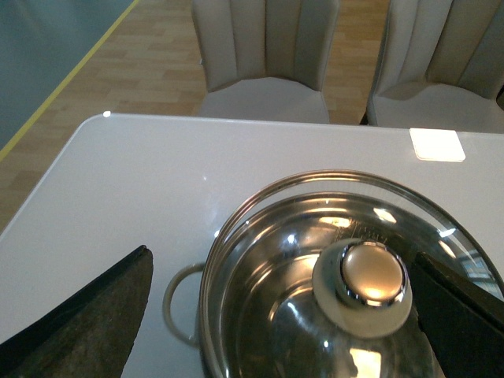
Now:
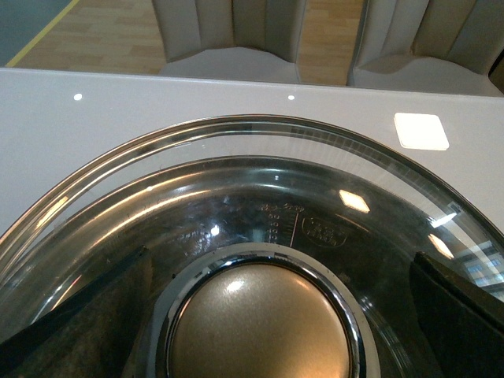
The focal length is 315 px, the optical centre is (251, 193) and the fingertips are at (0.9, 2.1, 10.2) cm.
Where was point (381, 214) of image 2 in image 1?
[407, 226]
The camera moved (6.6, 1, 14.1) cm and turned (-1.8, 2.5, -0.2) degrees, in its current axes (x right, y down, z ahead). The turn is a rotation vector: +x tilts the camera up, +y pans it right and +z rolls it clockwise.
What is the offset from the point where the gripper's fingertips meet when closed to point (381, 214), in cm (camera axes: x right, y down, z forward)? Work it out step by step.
In image 1: (407, 226)
Lens distortion: small
With the camera's turn undone = (407, 226) rotated by (1.8, -2.5, 0.2) degrees = (390, 216)
Disparity in x = 390 - 381 = 9 px, too small to triangulate
Estimated depth: about 17.3 cm
Right of the camera = (x - centre x) * depth / focal length = (381 - 251) * 17.3 / 315 = 7.1 cm
Down from the camera = (y - centre y) * depth / focal length = (214 - 193) * 17.3 / 315 = 1.2 cm
From the fingertips = (right, down, depth) - fingertips = (7.1, 1.2, 17.3) - (0.9, 2.1, 10.2) = (6.2, -0.9, 7.1) cm
If I closed now, would that point be between the fingertips? no
